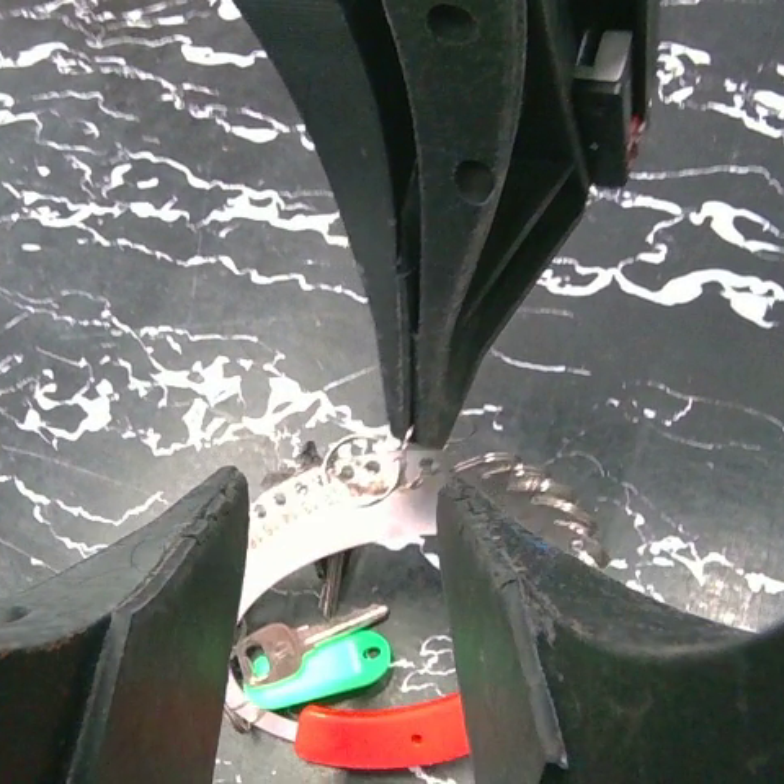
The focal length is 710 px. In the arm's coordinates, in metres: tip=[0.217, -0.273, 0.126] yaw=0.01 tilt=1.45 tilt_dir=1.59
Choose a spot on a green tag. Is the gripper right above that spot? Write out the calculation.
Green tag: pixel (347, 662)
Going straight down, the gripper lands at: (382, 622)
Error right in the picture ≈ -0.011 m
Error up in the picture ≈ -0.014 m
Picture right, in the arm's axes = (cos(yaw), sin(yaw)) = (cos(0.01), sin(0.01)) = (1.000, 0.010)
Picture up, in the arm's axes = (-sin(yaw), cos(yaw)) = (-0.010, 1.000)
Move = error right × picture right + error up × picture up = -0.011 × (1.000, 0.010) + (-0.014) × (-0.010, 1.000) = (-0.011, -0.014) m
New position = tip + move = (0.217, -0.273) + (-0.011, -0.014) = (0.206, -0.287) m
Length of the move = √((-0.011)² + (-0.014)²) = 0.018 m
Lined up (within 0.02 m)? 0.018 < 0.02, so yes
